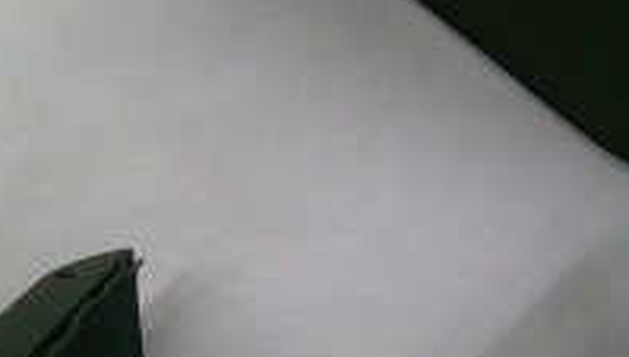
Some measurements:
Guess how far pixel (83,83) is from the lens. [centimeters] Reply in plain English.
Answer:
The depth of pixel (83,83) is 12.5 centimetres.
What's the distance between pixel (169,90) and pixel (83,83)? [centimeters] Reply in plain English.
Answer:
The distance of pixel (169,90) from pixel (83,83) is about 1.5 centimetres.
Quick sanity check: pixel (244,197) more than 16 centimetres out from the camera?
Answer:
No.
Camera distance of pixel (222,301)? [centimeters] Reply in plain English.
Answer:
From the lens, pixel (222,301) is about 11.1 centimetres away.
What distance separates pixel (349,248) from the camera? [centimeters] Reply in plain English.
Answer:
Pixel (349,248) sits 11.4 centimetres from the camera.
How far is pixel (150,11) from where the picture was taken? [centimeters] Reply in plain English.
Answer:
Pixel (150,11) has a depth from the camera of 13.0 centimetres.
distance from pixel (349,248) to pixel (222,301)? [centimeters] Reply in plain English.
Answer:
The distance of pixel (349,248) from pixel (222,301) is about 2.2 centimetres.
